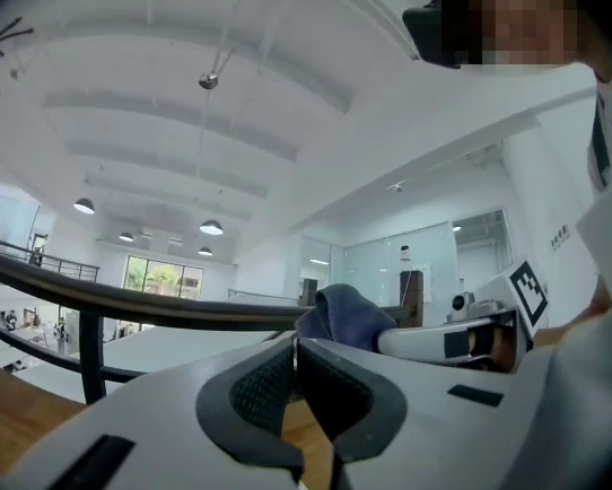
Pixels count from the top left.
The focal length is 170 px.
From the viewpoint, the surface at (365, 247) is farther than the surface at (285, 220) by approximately 3.0 ft.
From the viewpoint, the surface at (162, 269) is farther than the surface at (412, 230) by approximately 3.9 ft.
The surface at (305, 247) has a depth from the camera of 16.0 ft.
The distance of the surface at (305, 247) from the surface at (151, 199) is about 17.2 ft.
